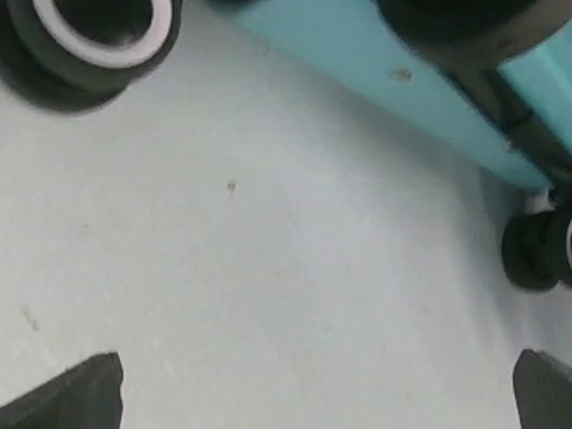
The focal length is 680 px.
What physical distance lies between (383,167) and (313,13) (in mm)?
108

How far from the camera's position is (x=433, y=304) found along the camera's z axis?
38.7cm

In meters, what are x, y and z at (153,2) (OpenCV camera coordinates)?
(-0.045, -0.071, 0.238)

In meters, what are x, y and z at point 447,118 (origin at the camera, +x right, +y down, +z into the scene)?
(0.085, -0.050, 0.358)

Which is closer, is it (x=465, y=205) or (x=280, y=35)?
(x=280, y=35)

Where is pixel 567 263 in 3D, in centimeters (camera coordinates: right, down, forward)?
(17.5, 3.0, 41.3)

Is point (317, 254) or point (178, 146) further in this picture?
point (317, 254)

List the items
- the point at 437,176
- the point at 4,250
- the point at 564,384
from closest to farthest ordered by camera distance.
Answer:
1. the point at 564,384
2. the point at 4,250
3. the point at 437,176

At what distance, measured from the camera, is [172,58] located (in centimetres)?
29.4

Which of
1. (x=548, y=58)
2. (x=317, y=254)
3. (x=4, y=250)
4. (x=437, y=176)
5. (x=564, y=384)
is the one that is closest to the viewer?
(x=564, y=384)

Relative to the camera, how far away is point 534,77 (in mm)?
289

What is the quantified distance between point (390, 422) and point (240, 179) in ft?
0.50

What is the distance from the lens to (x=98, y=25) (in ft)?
0.75

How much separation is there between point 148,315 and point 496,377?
250 millimetres

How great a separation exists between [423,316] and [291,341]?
99 millimetres

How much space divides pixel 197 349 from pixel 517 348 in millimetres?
249

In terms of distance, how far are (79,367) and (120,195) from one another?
0.482ft

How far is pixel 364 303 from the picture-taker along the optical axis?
351mm

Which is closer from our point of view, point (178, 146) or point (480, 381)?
point (178, 146)

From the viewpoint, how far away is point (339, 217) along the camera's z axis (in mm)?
347

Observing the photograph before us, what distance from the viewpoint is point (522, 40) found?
0.551 feet

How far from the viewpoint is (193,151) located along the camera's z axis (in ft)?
0.97

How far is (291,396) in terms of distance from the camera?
1.024 feet
